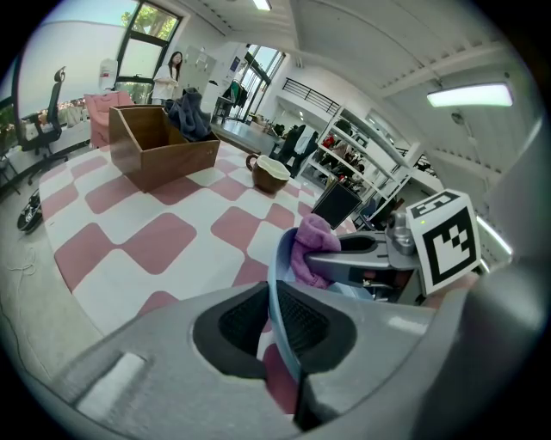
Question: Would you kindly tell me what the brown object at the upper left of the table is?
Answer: An open wooden box

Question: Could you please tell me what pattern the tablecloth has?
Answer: Pink and white checks

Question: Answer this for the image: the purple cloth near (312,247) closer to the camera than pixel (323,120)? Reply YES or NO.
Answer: YES

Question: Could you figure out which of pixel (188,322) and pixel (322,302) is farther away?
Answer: pixel (322,302)

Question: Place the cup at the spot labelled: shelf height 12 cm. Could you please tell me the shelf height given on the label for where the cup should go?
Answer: The label gives a shelf height of 12 cm.

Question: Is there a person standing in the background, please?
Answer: Yes, there is

